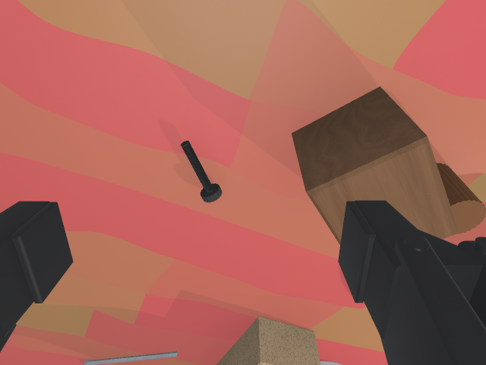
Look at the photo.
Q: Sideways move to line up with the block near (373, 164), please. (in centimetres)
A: right by 5.0
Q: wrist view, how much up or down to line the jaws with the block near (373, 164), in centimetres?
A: up by 2.0
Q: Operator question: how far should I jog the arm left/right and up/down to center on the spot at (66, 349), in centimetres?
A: left by 11.9 and down by 15.7
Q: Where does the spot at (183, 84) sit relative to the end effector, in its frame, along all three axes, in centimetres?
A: left by 1.1, up by 3.7 and forward by 4.5
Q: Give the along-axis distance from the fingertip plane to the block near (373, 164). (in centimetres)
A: 0.6
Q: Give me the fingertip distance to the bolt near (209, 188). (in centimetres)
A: 4.9
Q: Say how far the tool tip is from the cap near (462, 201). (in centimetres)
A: 9.9
